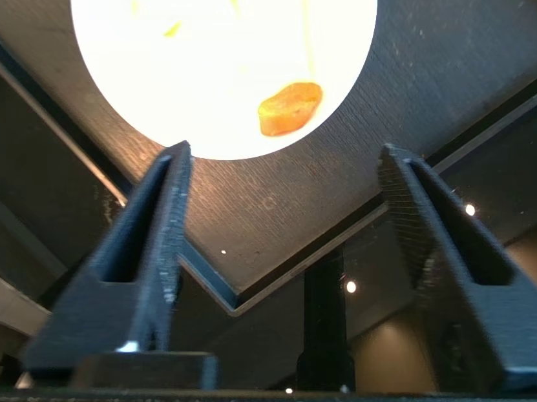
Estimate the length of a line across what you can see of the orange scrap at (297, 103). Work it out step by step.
Actual size: about 3.2 cm
Endpoints: (260, 129), (321, 88)
Size in pixels = sqrt((321 - 260)^2 + (129 - 88)^2) = 73 px
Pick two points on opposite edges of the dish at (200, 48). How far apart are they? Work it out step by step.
Actual size: about 11.8 cm
Endpoints: (79, 48), (369, 48)
Size in pixels = 369 - 79 = 290 px
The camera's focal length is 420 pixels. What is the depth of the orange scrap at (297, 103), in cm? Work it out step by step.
Depth = focal length * actual size / size in pixels = 420 * 3.2 / 73 = 18.4 cm
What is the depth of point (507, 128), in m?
0.208
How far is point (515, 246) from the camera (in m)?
0.224
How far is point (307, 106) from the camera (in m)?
0.176
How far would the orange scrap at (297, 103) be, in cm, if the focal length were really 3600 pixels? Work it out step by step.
Depth = focal length * actual size / size in pixels = 3600 * 3.2 / 73 = 157.8 cm
